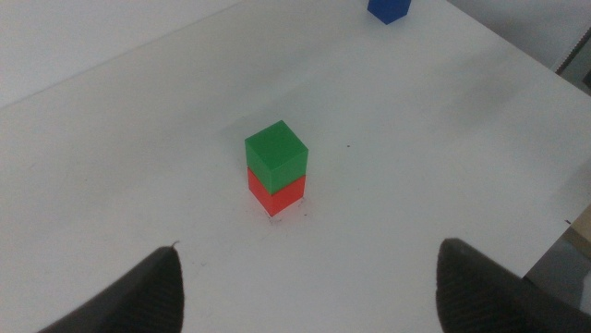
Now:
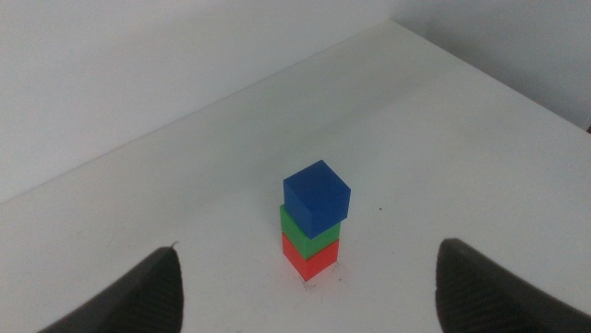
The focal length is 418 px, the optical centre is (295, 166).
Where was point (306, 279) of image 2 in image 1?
[271, 214]
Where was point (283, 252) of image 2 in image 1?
[249, 188]
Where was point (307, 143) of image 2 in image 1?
[275, 78]
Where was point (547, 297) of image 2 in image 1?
on the gripper
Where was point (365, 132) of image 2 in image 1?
[335, 68]
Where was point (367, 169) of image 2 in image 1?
[335, 106]
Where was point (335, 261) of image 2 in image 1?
[301, 196]
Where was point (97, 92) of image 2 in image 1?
[43, 13]
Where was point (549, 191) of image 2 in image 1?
[512, 130]
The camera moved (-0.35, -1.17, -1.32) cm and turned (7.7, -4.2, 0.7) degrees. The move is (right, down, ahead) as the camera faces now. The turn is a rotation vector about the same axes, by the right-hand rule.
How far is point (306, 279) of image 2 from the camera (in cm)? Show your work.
Match in image 1: (271, 214)
Lens distortion: small
Corrected for the turn = (271, 214) rotated by (-7.7, 4.2, -0.7) degrees = (302, 272)
Shift in y = 272 - 279 = -7 px, too small to triangulate
Depth by eye ≈ 51.7 cm
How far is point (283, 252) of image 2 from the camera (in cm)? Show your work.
Match in image 1: (249, 188)
Lens distortion: small
Corrected for the turn = (249, 188) rotated by (-7.7, 4.2, -0.7) degrees = (280, 245)
Shift in y = 245 - 252 = -7 px, too small to triangulate
Depth by eye ≈ 54.2 cm
